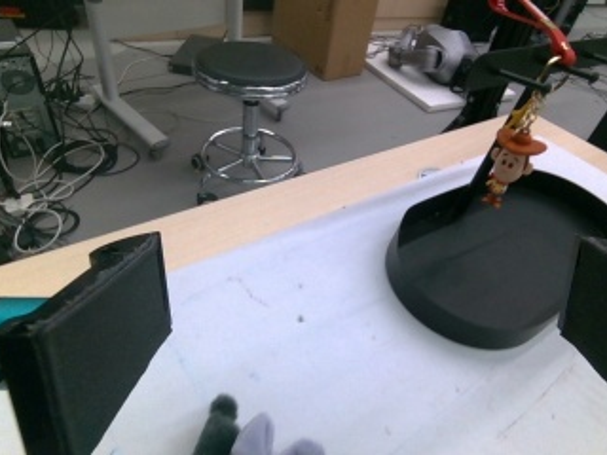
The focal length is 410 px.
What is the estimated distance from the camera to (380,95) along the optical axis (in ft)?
7.00

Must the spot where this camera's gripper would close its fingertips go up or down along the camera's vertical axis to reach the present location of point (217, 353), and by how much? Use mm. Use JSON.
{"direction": "down", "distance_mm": 82}

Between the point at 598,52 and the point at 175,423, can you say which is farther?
the point at 598,52

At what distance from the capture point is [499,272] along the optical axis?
38.8 centimetres

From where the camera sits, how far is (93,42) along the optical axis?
1.46m

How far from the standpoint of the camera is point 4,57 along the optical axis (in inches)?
47.19

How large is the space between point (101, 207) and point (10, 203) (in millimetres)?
231

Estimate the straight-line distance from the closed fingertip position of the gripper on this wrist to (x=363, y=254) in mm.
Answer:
275

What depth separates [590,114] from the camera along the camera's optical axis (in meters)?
2.35

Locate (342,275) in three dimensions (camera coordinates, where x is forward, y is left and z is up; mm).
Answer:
(361, -35, -42)

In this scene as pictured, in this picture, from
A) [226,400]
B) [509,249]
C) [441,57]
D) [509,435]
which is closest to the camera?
[226,400]

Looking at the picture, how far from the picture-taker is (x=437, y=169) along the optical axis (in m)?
0.54

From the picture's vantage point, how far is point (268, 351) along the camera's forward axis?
29.9 cm

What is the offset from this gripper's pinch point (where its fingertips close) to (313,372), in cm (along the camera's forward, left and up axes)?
(17.9, 0.7, -9.5)

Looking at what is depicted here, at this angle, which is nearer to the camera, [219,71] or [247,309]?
[247,309]

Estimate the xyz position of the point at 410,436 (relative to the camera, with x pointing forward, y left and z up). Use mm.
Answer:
(266, -71, -138)

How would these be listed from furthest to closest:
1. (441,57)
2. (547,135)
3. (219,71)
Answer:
(441,57)
(219,71)
(547,135)

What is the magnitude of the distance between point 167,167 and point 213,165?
160 mm

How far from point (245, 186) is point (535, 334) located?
1152mm

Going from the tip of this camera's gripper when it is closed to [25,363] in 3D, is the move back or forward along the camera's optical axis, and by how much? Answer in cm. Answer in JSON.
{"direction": "back", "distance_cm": 5.8}

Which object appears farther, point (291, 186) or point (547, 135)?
point (547, 135)

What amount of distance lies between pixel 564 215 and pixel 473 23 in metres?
2.89

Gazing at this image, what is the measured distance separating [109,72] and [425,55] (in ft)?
5.09

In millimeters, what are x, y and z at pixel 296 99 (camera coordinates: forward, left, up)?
(1975, 30, 613)

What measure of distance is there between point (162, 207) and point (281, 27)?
4.966 ft

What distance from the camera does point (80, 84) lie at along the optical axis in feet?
5.60

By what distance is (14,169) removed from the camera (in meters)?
1.33
